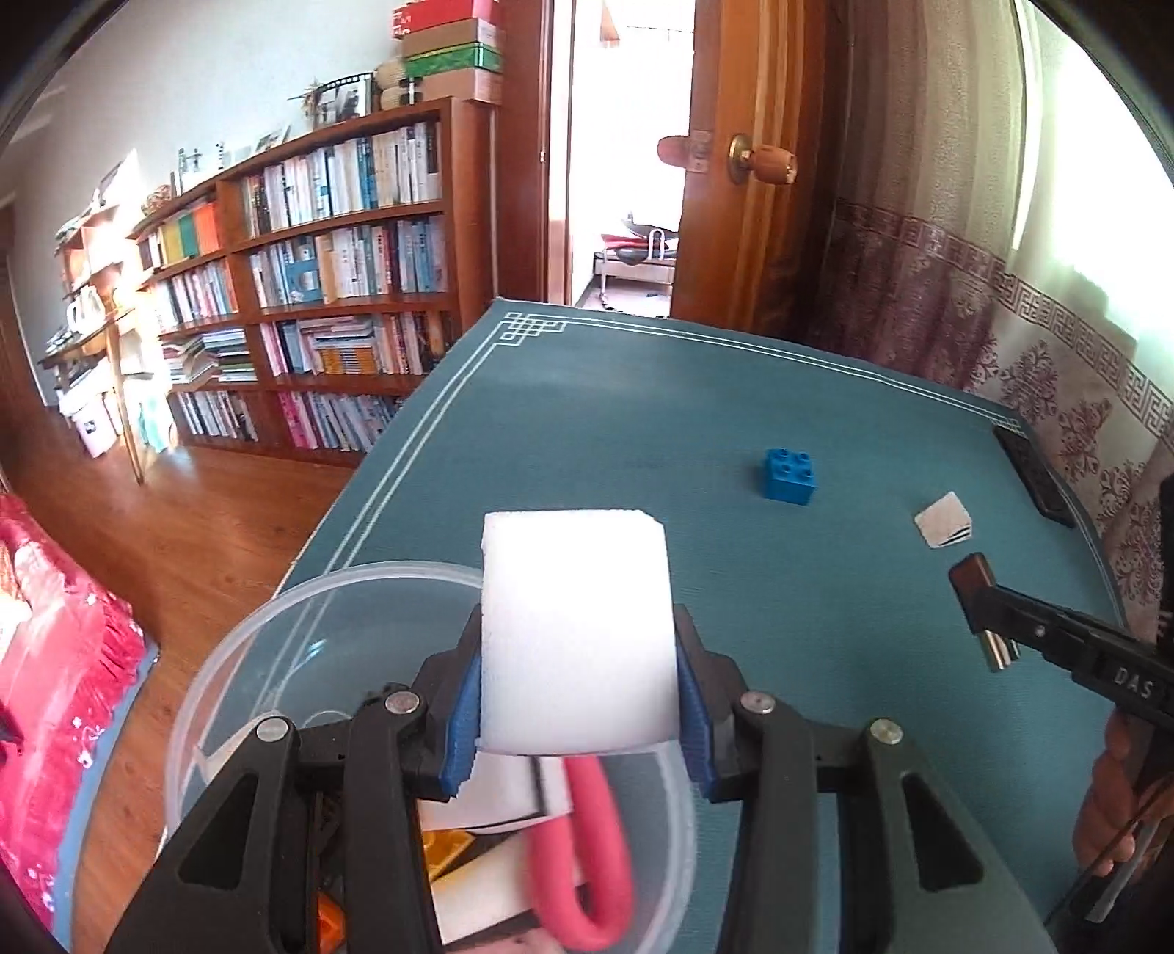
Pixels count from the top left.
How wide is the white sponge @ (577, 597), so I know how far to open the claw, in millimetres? A gripper closing on the white sponge @ (577, 597) needs an opening of about 43 millimetres.
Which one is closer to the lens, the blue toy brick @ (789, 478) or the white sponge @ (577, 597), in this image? Checking the blue toy brick @ (789, 478) against the white sponge @ (577, 597), the one with less depth is the white sponge.
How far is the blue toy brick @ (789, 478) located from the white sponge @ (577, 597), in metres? The distance separating the blue toy brick @ (789, 478) and the white sponge @ (577, 597) is roughly 0.222 metres.
